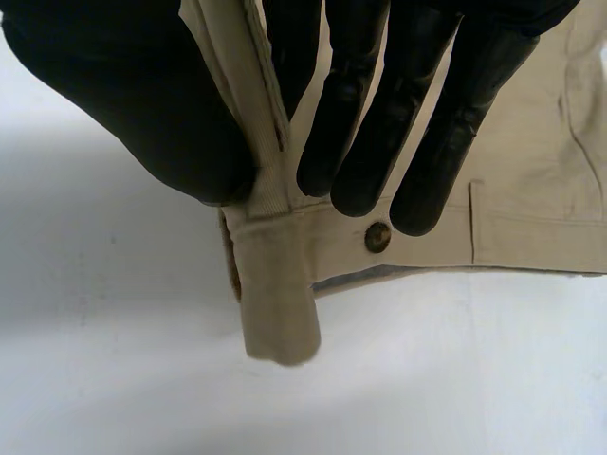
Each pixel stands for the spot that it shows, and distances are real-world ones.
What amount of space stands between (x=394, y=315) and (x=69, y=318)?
17.9 cm

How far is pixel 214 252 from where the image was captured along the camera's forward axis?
194 mm

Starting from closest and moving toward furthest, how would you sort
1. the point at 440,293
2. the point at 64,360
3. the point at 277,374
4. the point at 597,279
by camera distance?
the point at 64,360 → the point at 277,374 → the point at 440,293 → the point at 597,279

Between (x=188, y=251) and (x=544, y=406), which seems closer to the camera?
(x=188, y=251)

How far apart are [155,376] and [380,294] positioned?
0.448 ft

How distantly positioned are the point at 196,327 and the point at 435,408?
169mm

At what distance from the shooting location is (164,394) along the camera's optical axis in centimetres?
17.8

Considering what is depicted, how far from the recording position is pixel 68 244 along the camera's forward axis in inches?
6.62

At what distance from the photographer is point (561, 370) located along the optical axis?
0.30 metres

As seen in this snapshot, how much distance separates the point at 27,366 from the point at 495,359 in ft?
0.94

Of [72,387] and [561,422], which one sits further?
[561,422]

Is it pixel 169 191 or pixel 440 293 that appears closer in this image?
pixel 169 191

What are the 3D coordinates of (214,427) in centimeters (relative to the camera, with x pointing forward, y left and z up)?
(18.6, 4.3, -10.2)

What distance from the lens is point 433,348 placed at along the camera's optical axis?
25.0cm

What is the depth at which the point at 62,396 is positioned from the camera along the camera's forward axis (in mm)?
162

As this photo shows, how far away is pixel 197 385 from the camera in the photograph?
0.607ft

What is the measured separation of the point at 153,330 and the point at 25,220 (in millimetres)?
74

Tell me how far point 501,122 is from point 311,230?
18.0 centimetres

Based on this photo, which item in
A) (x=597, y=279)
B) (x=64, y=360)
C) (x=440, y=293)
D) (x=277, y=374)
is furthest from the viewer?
(x=597, y=279)

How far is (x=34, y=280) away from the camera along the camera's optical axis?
0.530ft

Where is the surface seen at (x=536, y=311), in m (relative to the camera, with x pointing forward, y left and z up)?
(0.297, -0.189, -0.070)

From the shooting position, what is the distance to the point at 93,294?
6.71 inches

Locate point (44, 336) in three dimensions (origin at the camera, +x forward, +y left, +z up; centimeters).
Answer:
(16.1, 11.2, -4.9)
